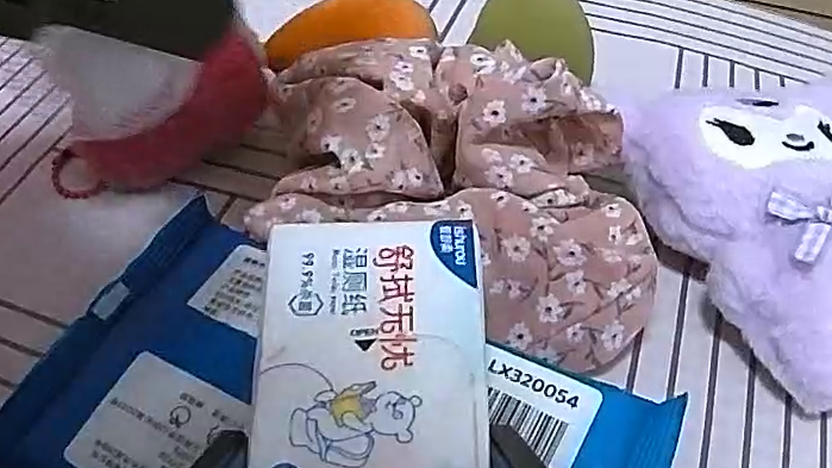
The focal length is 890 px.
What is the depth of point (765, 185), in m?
0.195
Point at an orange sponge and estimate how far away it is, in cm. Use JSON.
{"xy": [345, 22], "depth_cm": 24.5}
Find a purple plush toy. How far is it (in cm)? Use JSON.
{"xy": [790, 225], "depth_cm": 18.9}
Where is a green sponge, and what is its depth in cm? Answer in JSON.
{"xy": [536, 22], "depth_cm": 24.6}
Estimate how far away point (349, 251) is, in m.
0.160
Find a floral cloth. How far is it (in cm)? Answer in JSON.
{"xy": [471, 167], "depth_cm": 20.1}
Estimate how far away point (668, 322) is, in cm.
20.7
